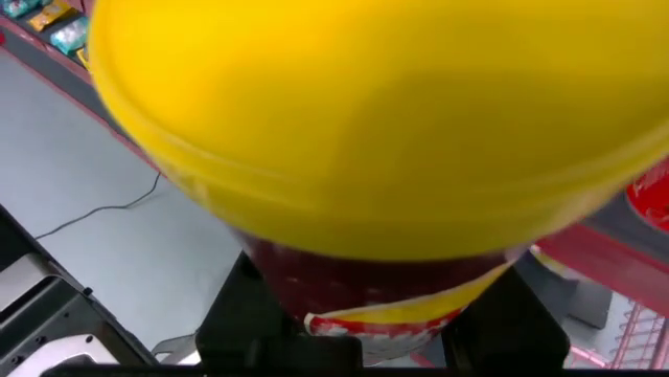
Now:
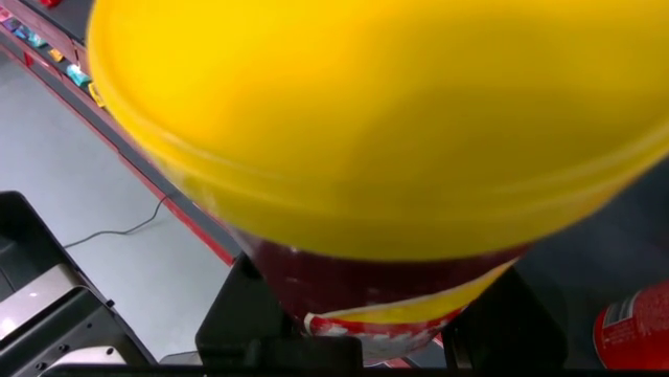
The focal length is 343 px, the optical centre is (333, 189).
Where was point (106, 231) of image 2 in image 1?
[105, 207]
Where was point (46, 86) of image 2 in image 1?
[23, 64]
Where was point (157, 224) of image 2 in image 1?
[157, 196]
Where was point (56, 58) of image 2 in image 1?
[38, 27]
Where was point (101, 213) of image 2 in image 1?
[98, 189]
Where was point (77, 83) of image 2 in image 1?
[64, 51]
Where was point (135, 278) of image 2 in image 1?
[140, 249]
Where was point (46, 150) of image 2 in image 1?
[32, 130]
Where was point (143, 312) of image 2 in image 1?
[152, 281]
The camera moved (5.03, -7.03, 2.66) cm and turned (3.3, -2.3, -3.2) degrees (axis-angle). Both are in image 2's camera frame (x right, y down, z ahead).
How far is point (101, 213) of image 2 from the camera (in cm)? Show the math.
In image 1: (98, 189)
Lens distortion: small
Without the rotation = (98, 189) rotated by (-3.3, 2.3, 3.2) degrees = (117, 196)
Shift in y = 196 − 213 = -17 px
Pixels from centre = 196 − 189 = 7 px
Depth = (focal length × move down − pixels from centre × move ahead) / shift = (343 × (-7.03) − 7 × 2.66) / (-17) = (-2411.29 − 18.62) / (-17) = -2429.91 / (-17) = 142.9 cm
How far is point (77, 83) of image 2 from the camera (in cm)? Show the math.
In image 1: (64, 51)
Lens distortion: small
Without the rotation = (64, 51) rotated by (-3.3, 2.3, 3.2) degrees = (98, 64)
Shift in x = 98 − 77 = 21 px
Pixels from centre = 98 − 333 = -235 px
Depth = (focal length × move right − pixels from centre × move ahead) / shift = (343 × 5.03 − (-235) × 2.66) / 21 = (1725.29 − (-625.1)) / 21 = 2350.39 / 21 = 111.9 cm
